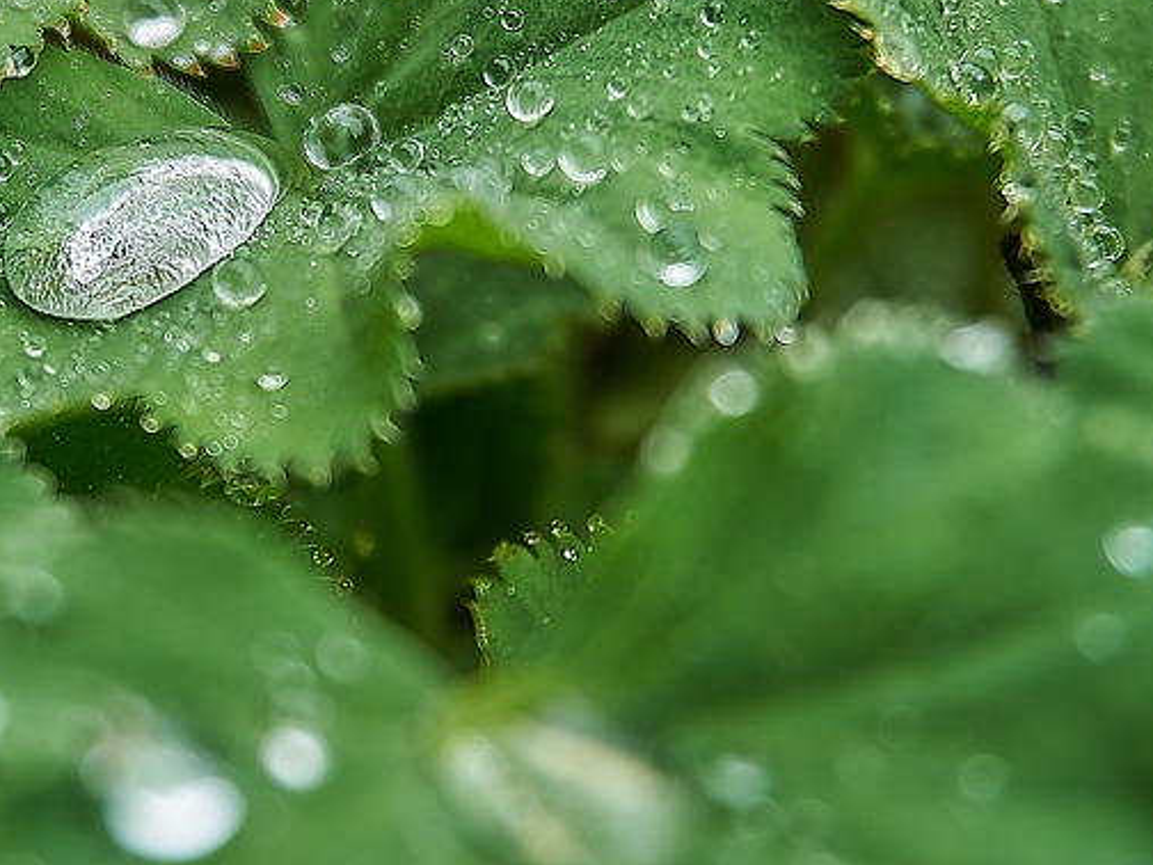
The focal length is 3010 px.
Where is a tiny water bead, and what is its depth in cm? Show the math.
Location: (138, 223)
Edges: (8, 280), (273, 163)
Apparent size = √((273 - 8)² + (280 - 163)²) = 290 px
True size ≈ 1.2 cm
Distance = focal length · true size / apparent size = 3010 · 1.2 / 290 = 12.5 cm
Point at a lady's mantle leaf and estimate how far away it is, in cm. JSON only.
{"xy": [422, 108], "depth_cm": 12.9}
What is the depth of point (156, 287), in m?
0.122
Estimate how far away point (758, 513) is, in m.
0.100
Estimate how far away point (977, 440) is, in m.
0.098
